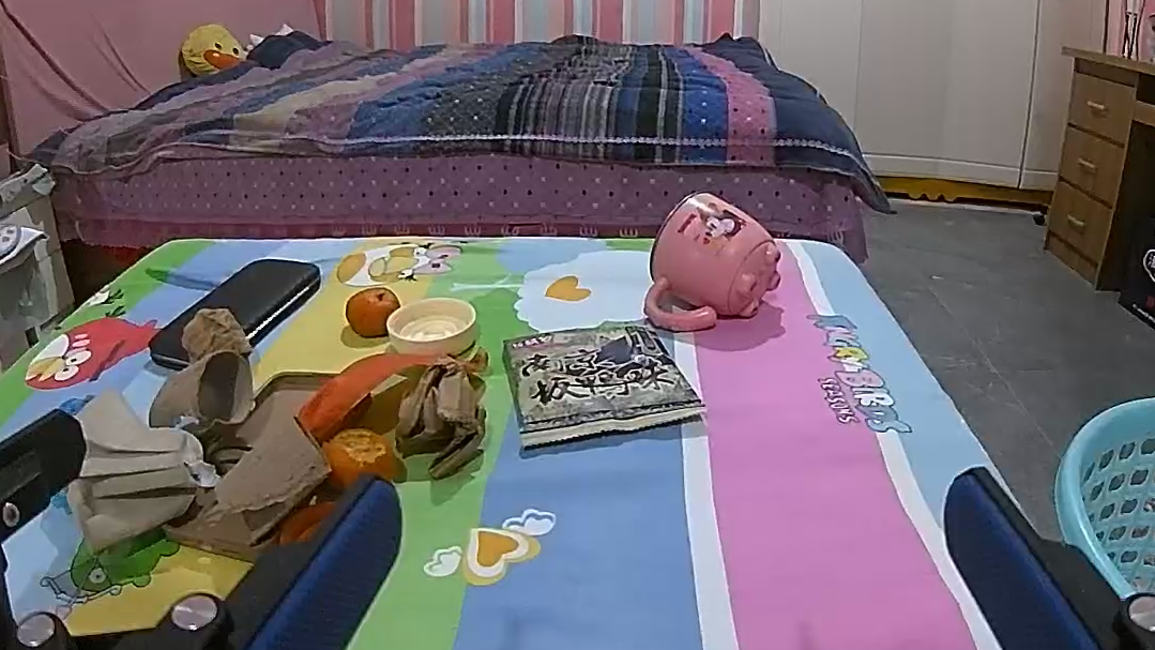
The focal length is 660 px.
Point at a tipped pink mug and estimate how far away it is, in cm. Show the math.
Pixel: (722, 258)
Endpoints: (705, 330), (724, 201)
Apparent size = √((724 - 705)² + (330 - 201)²) = 130 px
Real size ≈ 9.2 cm
Distance from the camera = focal length · real size / apparent size = 660 · 9.2 / 130 = 46.7 cm
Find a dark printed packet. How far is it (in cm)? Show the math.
Pixel: (604, 381)
Endpoints: (513, 395), (679, 367)
Apparent size = √((679 - 513)² + (395 - 367)²) = 168 px
Real size ≈ 9.5 cm
Distance from the camera = focal length · real size / apparent size = 660 · 9.5 / 168 = 37.3 cm
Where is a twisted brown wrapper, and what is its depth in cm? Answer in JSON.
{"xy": [449, 408], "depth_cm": 29.9}
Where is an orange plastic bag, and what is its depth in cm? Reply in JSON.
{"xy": [358, 387], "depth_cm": 30.2}
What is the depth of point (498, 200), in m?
1.221
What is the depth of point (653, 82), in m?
1.295
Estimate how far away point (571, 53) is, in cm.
216.4
